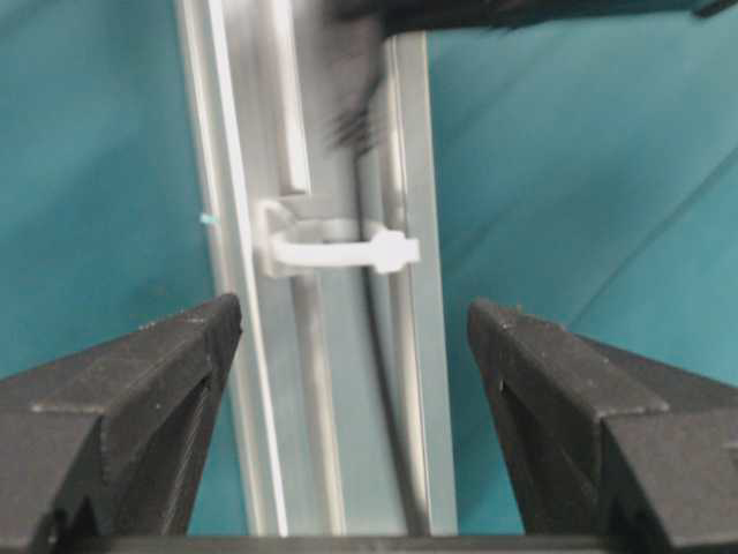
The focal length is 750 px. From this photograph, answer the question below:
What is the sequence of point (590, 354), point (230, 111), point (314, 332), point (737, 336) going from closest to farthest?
point (590, 354)
point (230, 111)
point (314, 332)
point (737, 336)

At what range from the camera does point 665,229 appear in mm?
310

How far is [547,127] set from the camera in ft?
0.88

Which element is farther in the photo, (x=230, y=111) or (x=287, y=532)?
(x=287, y=532)

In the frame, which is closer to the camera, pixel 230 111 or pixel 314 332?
pixel 230 111

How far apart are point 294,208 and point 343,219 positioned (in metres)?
0.02

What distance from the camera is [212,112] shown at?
189 millimetres

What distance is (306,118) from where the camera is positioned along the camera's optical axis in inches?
7.55

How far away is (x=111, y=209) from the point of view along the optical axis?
197 millimetres

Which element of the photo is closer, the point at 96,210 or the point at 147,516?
the point at 147,516

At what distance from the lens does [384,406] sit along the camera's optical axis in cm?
22.0

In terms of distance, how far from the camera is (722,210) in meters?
0.33

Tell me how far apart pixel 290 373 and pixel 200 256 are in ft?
0.14

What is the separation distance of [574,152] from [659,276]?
7.3cm

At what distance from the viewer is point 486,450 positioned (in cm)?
28.0

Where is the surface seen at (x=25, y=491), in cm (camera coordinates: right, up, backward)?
(-3.2, -1.9, -7.1)

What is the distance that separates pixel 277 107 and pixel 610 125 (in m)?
0.15

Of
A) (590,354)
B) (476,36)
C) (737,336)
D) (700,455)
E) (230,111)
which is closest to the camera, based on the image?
(700,455)

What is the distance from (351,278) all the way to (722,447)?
0.14 metres

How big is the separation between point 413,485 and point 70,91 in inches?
5.79

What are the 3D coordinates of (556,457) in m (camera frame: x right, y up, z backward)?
(0.030, -0.027, -0.119)

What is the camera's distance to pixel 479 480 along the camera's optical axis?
28.1 cm

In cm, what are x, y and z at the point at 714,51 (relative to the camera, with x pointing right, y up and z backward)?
(14.3, 9.7, -30.6)
